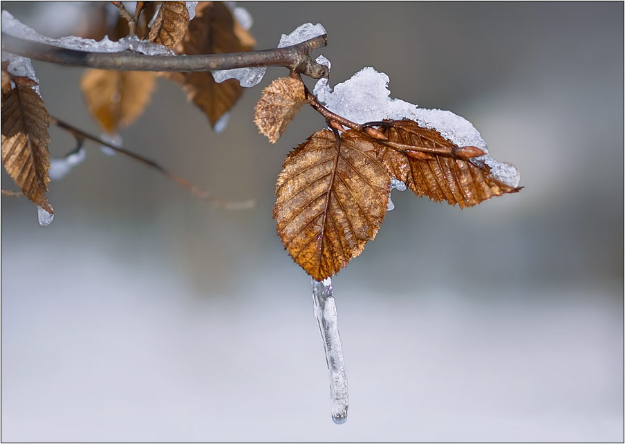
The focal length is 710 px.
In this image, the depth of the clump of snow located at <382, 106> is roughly 0.249 m.
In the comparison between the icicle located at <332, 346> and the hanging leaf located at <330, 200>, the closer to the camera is the hanging leaf.
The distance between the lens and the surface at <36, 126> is 0.237 m.
